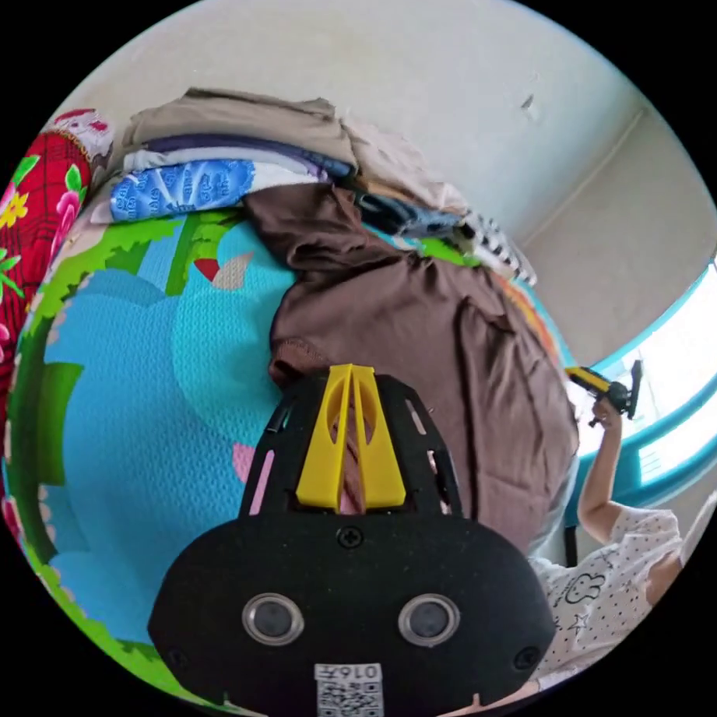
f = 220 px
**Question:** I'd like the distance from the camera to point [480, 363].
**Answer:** 37.3 centimetres

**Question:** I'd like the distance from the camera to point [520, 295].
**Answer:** 80.2 centimetres

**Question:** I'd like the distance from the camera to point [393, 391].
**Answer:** 10.2 centimetres

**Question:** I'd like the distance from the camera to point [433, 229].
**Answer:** 61.1 centimetres

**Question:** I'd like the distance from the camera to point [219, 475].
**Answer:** 15.4 centimetres

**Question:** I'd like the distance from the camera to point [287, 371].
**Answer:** 20.6 centimetres

